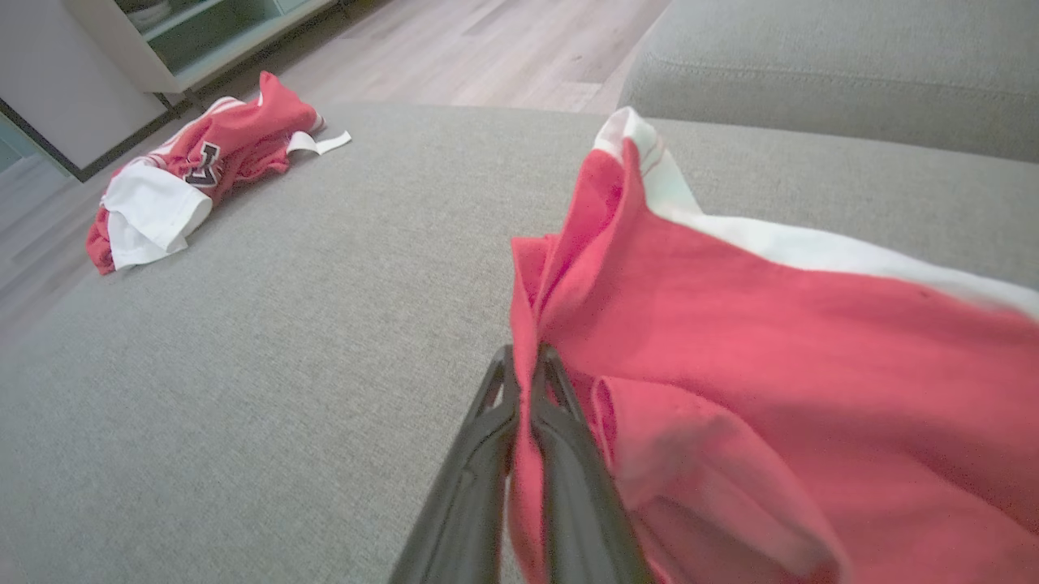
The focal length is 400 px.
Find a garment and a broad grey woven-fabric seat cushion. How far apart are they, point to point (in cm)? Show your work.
Garment: pixel (229, 147), depth ≈ 32.9 cm
Broad grey woven-fabric seat cushion: pixel (911, 71), depth ≈ 33.0 cm
Gap in the image plane ≈ 59.5 cm
Depth gap = 33.0 − 32.9 = 0.1 cm
Distance = √(gap in the image plane² + depth gap²) = √(59.5² + 0.1²) = 59.5 cm
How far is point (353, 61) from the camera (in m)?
1.650
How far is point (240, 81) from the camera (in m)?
1.815
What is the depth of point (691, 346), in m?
0.145
